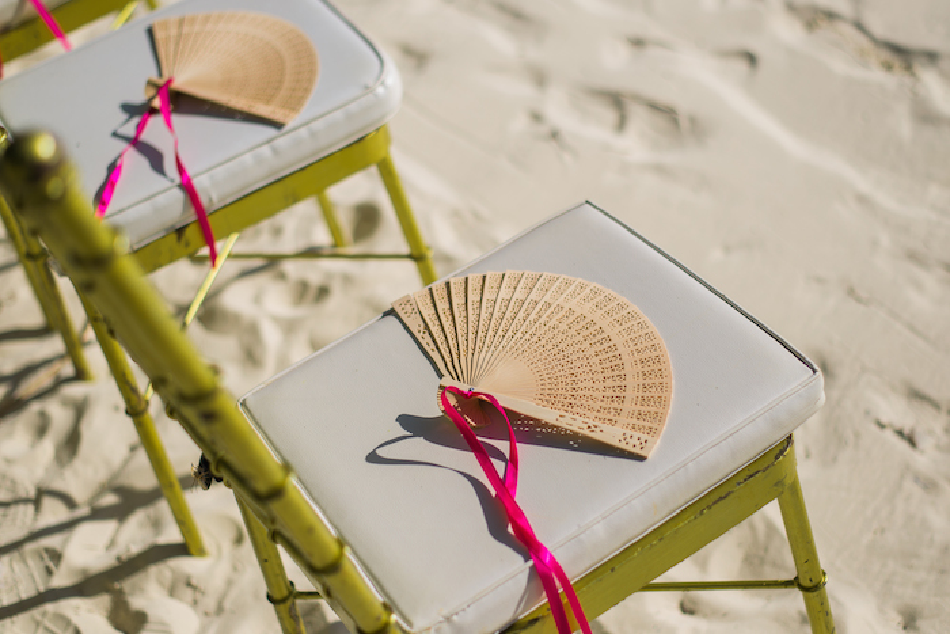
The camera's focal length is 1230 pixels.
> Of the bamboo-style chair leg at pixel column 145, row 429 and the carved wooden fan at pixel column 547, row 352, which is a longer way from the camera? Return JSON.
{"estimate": "bamboo-style chair leg"}
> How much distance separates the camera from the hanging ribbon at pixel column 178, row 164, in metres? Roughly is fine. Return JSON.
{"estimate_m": 1.4}
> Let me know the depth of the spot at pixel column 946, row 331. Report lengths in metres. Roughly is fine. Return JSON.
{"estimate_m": 1.8}
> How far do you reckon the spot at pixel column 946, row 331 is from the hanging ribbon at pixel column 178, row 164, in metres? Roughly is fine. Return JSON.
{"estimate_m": 1.1}
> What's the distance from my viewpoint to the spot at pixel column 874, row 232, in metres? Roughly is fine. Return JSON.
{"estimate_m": 2.0}
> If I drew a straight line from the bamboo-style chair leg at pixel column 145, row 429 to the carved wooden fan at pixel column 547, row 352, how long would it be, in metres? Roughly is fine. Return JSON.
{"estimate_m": 0.6}
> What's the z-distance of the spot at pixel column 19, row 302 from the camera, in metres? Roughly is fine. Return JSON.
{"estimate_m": 2.0}
